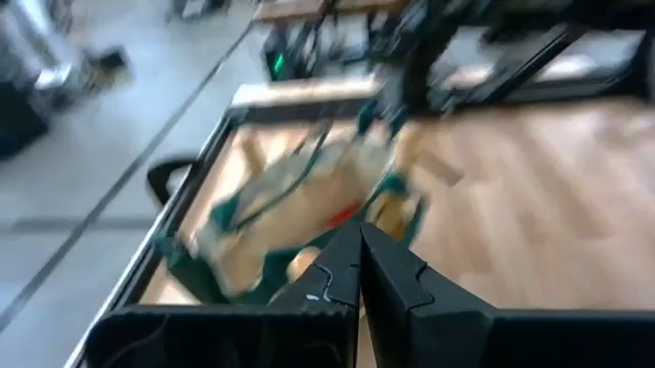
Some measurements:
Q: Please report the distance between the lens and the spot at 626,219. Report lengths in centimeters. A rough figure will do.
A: 37
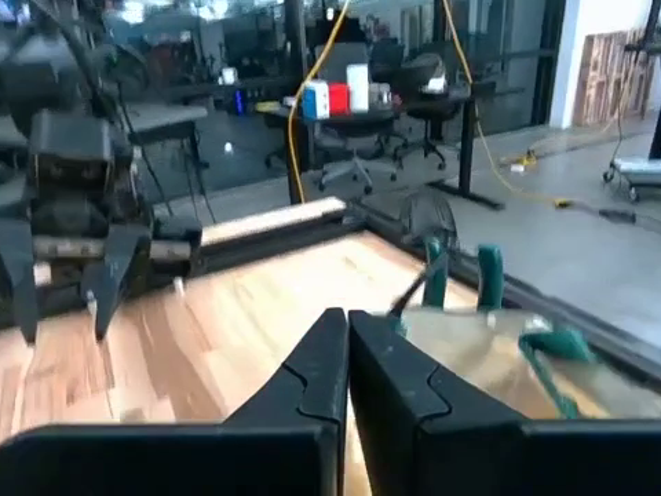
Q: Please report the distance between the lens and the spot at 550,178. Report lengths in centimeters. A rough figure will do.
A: 348
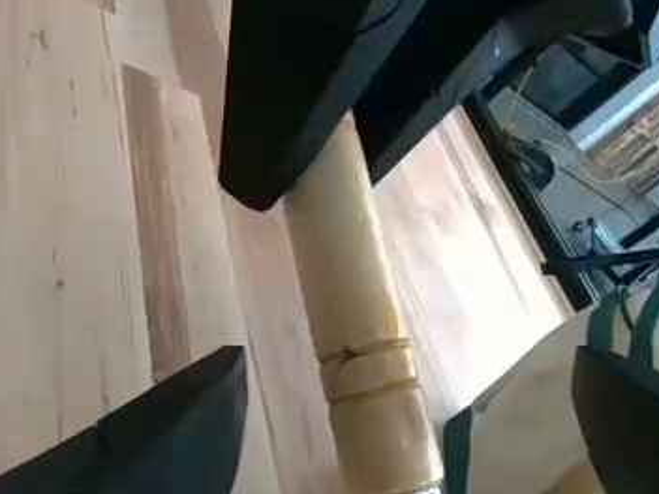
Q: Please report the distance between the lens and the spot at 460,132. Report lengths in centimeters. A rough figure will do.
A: 61
